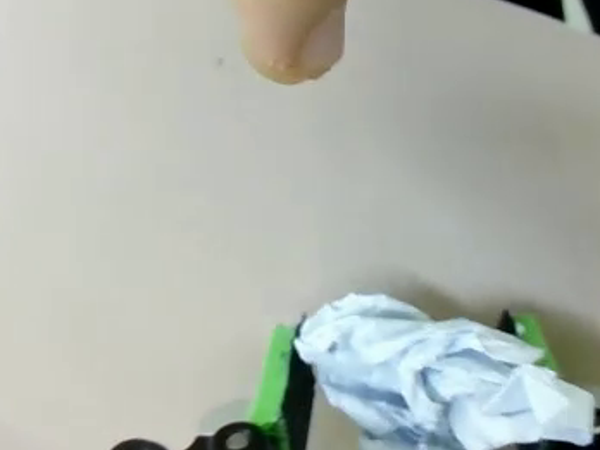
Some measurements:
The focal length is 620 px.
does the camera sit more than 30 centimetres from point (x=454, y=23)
no
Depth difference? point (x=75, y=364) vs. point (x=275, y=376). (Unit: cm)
8.2 centimetres
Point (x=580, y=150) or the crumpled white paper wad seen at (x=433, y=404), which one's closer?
the crumpled white paper wad seen at (x=433, y=404)
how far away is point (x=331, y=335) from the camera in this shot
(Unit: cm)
13.3 centimetres
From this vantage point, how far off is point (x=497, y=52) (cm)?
15.8 centimetres
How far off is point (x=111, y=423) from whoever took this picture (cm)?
20.1 centimetres
